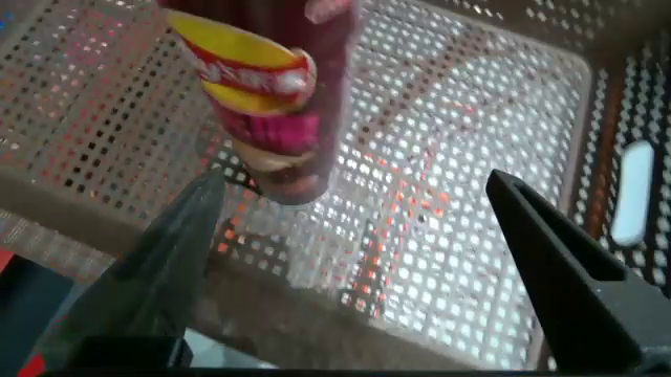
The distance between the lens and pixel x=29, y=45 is 0.317 metres.
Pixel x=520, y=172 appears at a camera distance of 0.292 metres.
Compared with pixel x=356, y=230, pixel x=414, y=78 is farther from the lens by 0.050 metres.
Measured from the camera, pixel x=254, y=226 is 0.273 metres away.
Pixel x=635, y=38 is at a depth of 0.284 metres.
